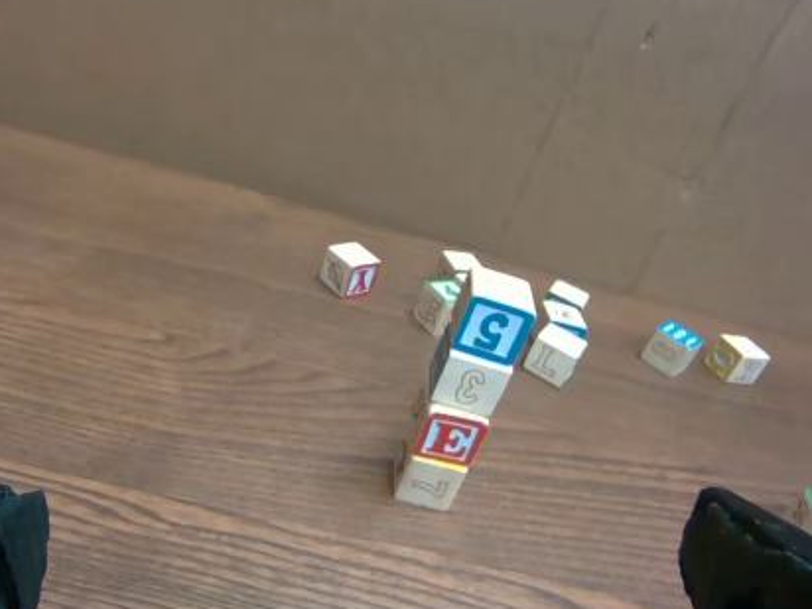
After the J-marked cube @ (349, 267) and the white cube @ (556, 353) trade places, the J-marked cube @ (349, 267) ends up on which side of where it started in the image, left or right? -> right
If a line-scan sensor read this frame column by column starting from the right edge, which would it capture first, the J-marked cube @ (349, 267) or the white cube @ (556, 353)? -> the white cube
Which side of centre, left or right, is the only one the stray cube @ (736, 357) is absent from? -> left
